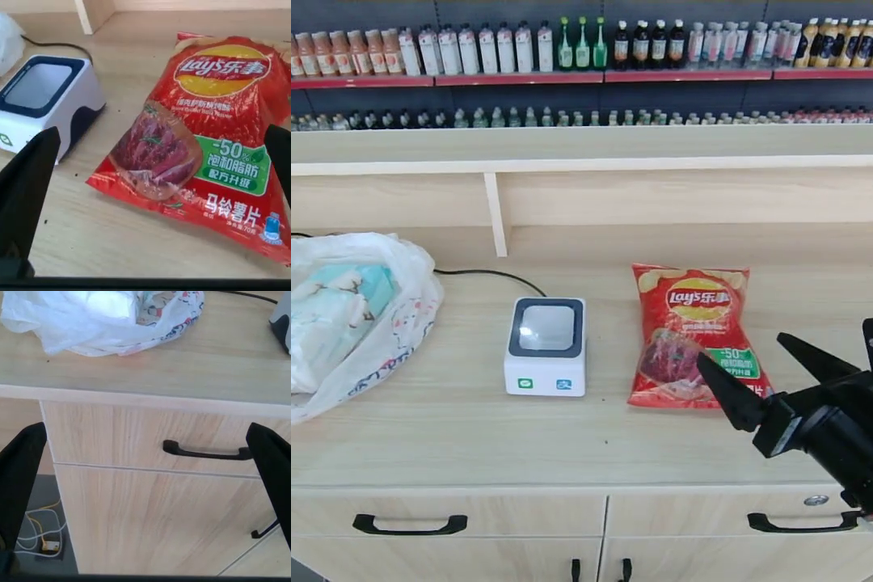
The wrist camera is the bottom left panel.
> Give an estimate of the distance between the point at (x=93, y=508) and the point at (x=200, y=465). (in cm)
Around 22.5 cm.
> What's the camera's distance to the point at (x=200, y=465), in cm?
I'd estimate 39.4 cm.
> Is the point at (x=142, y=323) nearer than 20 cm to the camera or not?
No
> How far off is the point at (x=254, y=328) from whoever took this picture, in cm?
The point at (x=254, y=328) sits about 44.4 cm away.
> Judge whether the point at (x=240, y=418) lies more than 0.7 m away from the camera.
No
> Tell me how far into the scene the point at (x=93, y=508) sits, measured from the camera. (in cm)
The point at (x=93, y=508) sits about 49.5 cm away.
